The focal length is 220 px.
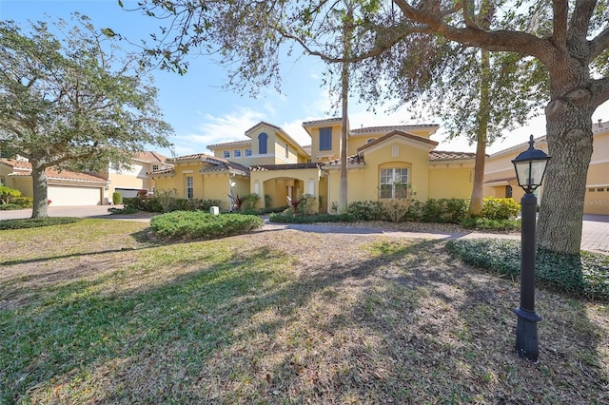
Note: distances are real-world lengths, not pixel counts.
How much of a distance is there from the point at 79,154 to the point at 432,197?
709 inches

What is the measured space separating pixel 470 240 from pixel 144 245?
10481 millimetres

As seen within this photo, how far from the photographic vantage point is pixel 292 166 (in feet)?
53.1

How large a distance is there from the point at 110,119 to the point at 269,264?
11.2m

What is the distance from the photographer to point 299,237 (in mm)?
8258

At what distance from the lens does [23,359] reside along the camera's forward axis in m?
2.43

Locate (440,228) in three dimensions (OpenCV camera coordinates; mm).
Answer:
(6221, 1201, 10172)

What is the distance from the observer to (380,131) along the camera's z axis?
66.9 feet

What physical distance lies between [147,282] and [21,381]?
2362 millimetres

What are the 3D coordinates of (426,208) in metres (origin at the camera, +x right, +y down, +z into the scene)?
(6.30, 0.32, 11.41)

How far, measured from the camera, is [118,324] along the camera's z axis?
10.0 feet

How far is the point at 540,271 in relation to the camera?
4.37 meters

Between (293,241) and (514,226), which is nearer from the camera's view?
(293,241)

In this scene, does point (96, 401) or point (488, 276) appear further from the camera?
point (488, 276)

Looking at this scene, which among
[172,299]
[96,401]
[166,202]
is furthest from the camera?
[166,202]

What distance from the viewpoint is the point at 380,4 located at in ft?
18.6

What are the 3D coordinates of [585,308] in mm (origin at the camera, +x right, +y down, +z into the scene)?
(4417, 1667, 3482)

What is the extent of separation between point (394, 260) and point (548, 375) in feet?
11.5

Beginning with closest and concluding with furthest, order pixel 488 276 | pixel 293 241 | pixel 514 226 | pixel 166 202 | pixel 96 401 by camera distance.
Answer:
pixel 96 401
pixel 488 276
pixel 293 241
pixel 514 226
pixel 166 202

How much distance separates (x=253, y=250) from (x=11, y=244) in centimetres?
834

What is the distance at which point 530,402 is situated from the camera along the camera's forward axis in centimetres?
197

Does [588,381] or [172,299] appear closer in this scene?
[588,381]

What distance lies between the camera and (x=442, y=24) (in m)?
5.06
